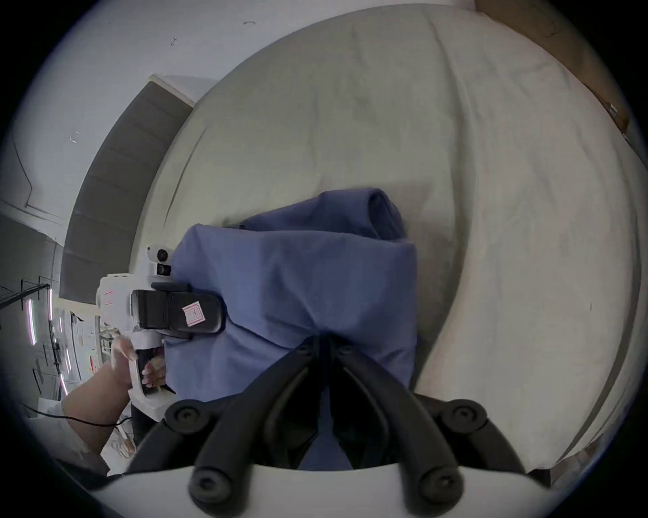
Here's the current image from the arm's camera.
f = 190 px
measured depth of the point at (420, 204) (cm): 10.6
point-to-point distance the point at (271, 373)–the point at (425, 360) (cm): 8.2
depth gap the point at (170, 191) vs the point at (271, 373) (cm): 27.4
